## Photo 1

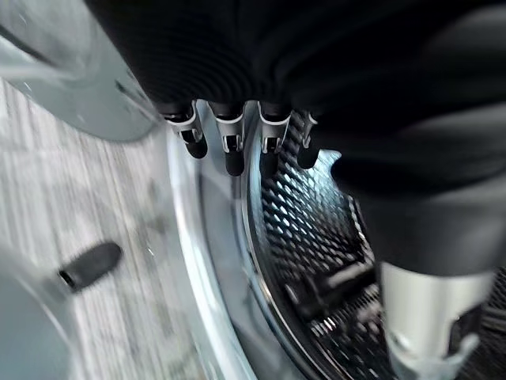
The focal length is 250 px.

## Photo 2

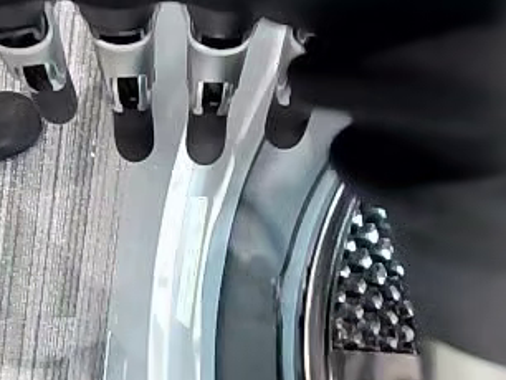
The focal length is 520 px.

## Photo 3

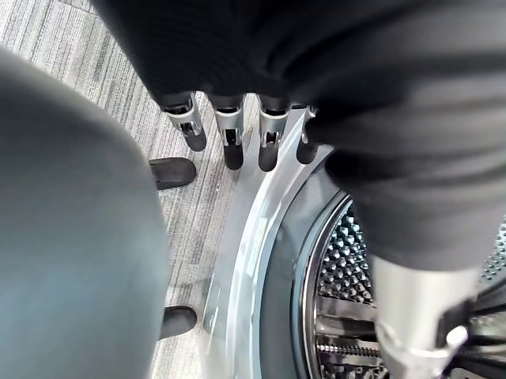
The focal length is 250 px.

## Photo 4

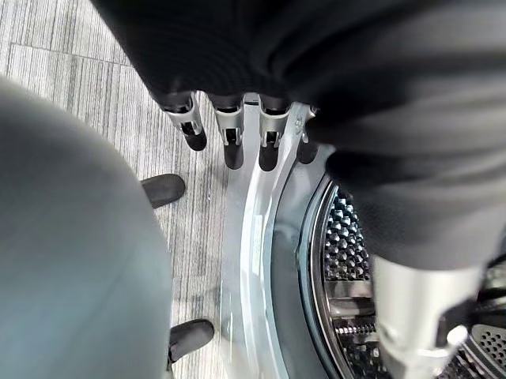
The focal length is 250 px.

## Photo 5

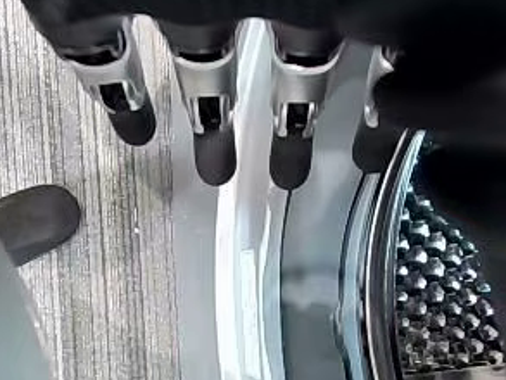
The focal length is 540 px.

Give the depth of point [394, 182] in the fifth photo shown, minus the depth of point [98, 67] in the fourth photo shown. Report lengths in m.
-0.262 m.
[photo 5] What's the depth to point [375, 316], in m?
0.279 m.
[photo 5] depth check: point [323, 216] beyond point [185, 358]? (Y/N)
N.
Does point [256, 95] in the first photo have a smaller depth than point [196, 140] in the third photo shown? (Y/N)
Y.
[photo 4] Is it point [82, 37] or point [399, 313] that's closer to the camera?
Point [399, 313].
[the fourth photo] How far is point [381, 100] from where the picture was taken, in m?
0.068 m.
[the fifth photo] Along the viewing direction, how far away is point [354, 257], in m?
0.286 m.
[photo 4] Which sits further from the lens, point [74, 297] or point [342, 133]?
Point [74, 297].
